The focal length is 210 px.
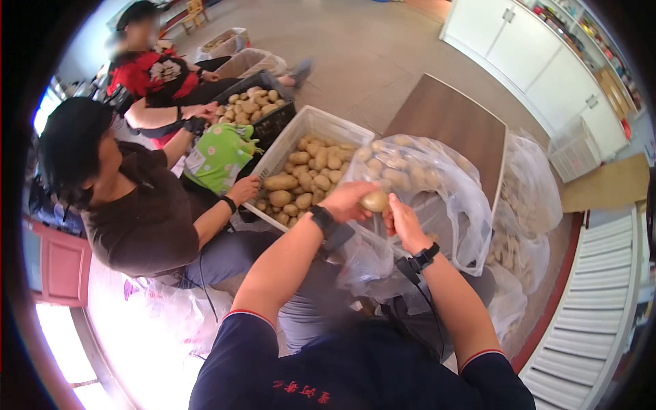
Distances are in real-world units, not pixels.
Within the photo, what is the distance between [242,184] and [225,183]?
0.353 ft

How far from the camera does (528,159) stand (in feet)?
2.844

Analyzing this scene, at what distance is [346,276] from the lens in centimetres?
53.4

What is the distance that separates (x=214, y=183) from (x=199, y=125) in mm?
223

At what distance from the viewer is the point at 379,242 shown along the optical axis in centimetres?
62.9

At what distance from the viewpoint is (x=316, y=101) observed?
45.57 inches

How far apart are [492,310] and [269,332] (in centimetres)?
89.5

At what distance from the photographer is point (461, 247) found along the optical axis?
0.619 meters

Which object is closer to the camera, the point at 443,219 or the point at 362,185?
the point at 362,185

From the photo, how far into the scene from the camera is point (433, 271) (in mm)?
399

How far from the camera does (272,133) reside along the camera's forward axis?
848mm

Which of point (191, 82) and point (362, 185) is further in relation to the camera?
point (191, 82)

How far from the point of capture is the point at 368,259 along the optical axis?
0.543 m

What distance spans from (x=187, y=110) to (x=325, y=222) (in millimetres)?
790

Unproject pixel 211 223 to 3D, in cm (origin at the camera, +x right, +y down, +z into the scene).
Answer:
(-36.7, 2.4, 50.1)

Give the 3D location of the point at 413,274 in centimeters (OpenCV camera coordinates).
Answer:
(15.7, 13.5, 44.3)

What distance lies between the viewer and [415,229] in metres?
0.433

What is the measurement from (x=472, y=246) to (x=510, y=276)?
16.96 inches

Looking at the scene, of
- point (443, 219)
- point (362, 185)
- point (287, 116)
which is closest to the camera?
point (362, 185)

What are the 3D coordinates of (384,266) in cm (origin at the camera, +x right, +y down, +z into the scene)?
(12.1, 15.4, 60.2)

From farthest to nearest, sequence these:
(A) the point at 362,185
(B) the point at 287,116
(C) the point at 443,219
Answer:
1. (B) the point at 287,116
2. (C) the point at 443,219
3. (A) the point at 362,185

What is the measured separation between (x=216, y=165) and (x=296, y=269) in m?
0.495
